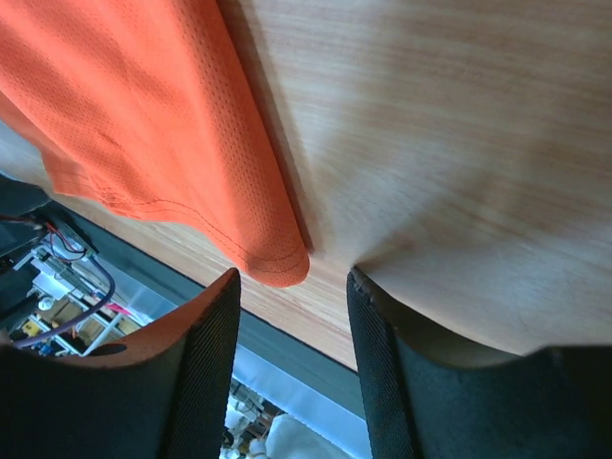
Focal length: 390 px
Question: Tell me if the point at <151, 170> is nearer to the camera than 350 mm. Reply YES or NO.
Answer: YES

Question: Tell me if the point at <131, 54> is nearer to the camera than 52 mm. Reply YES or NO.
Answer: NO

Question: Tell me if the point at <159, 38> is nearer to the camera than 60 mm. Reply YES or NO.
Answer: NO

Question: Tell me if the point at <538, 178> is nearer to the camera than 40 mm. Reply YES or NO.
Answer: NO

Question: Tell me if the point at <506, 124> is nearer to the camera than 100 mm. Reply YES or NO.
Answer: YES

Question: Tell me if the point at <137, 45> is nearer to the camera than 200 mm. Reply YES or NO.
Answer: YES

